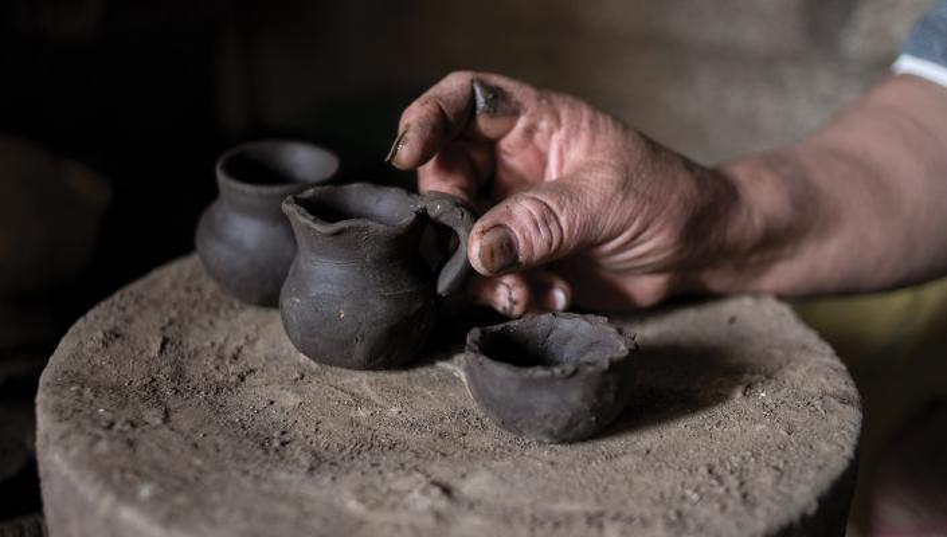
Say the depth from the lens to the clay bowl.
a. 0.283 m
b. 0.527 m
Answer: b. 0.527 m
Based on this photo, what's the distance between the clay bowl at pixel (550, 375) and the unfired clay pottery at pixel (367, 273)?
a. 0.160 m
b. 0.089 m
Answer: b. 0.089 m
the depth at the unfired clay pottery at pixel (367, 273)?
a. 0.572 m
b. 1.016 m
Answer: a. 0.572 m
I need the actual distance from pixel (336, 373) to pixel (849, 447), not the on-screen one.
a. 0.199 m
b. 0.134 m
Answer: a. 0.199 m
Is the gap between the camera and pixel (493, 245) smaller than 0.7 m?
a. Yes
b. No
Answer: a. Yes
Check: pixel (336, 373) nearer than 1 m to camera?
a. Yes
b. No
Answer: a. Yes
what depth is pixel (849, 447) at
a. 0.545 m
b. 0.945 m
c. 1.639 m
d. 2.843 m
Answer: a. 0.545 m
